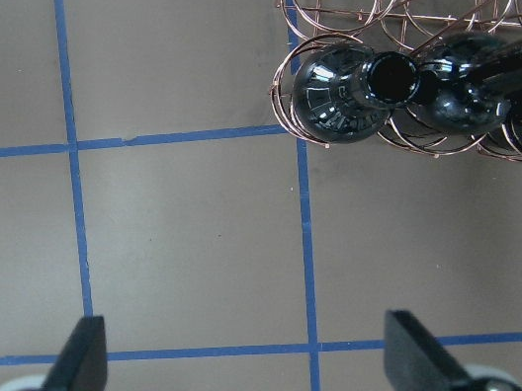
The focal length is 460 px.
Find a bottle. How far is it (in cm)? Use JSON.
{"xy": [349, 87], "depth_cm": 26.9}
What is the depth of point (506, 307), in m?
0.478
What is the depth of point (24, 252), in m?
0.509
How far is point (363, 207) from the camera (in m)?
0.480
